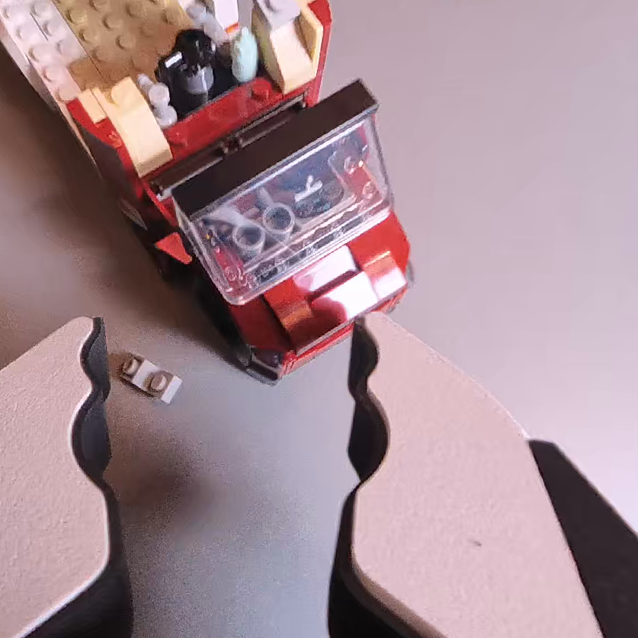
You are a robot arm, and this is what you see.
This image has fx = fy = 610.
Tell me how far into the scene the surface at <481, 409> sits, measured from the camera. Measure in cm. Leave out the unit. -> 10.2
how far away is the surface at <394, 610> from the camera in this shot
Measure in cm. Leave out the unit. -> 6.8
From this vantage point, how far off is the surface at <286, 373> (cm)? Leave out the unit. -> 17.3
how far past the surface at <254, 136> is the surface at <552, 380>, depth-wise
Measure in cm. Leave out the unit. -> 4.6
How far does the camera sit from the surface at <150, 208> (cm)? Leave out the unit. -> 16.1
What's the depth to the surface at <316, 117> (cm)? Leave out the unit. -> 13.6
